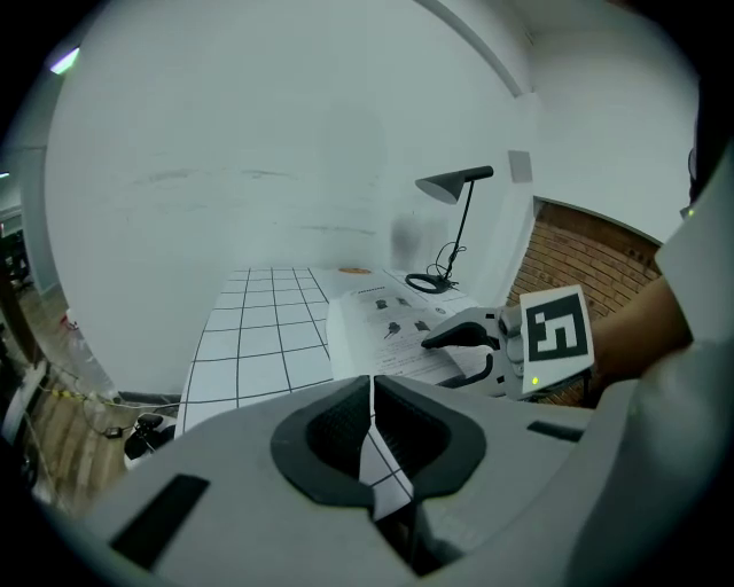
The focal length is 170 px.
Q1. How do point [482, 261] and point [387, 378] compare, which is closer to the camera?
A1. point [387, 378]

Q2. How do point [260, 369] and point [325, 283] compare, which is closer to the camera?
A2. point [260, 369]

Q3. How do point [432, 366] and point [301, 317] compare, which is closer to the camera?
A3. point [432, 366]

